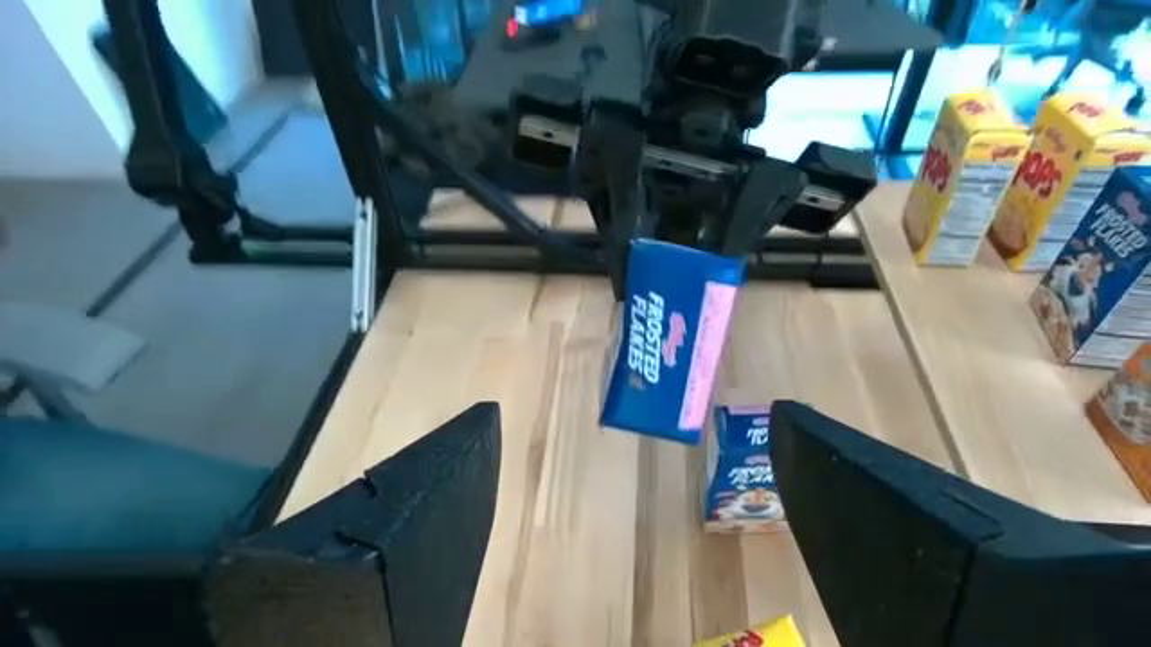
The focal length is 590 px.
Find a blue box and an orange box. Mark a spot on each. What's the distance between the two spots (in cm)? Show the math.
Blue box: at (1092, 293), depth ≈ 39.5 cm
Orange box: at (1121, 403), depth ≈ 35.9 cm
Difference in the image plane ≈ 7.1 cm
Depth difference = 39.5 - 35.9 = 3.6 cm
Straight-line distance = √(difference in the image plane² + depth difference²) = √(7.1² + 3.6²) = 8.0 cm
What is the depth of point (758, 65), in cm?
25.2
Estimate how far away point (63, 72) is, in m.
2.334
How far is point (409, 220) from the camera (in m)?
0.743
